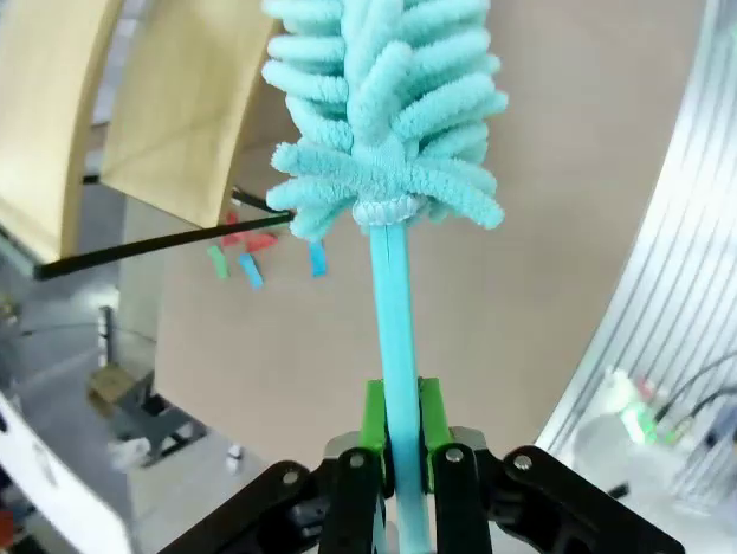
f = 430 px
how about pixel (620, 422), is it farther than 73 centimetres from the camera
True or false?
false
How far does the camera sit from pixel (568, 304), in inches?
Close to 18.1 inches.
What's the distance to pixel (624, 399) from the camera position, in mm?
It's 574 millimetres away.
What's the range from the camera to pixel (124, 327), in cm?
It's about 199.7 centimetres away.
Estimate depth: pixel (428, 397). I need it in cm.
The depth is 12.6 centimetres.
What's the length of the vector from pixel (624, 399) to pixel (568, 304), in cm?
Somewhere around 26.0 centimetres.
